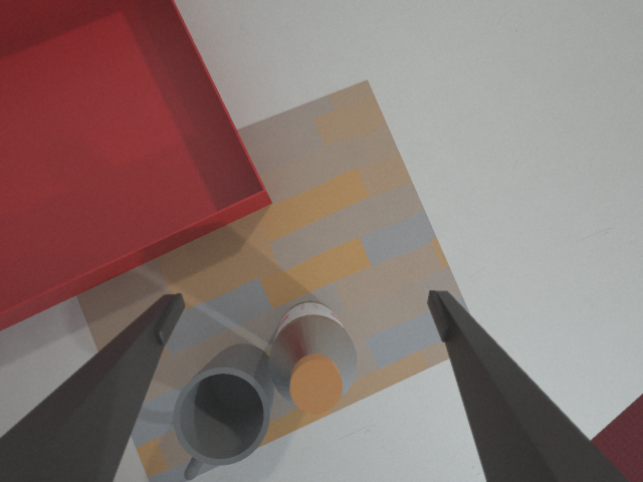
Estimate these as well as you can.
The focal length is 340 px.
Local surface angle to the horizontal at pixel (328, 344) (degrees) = 59 deg
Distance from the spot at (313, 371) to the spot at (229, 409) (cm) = 18.2 centimetres
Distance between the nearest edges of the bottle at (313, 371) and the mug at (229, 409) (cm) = 1.4 centimetres
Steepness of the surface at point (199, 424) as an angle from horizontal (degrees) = 89 deg
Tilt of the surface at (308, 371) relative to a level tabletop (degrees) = 0 deg
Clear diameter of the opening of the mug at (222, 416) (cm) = 6.2 centimetres
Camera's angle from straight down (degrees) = 5 deg
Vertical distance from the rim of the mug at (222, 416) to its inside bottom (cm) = 8.0 centimetres
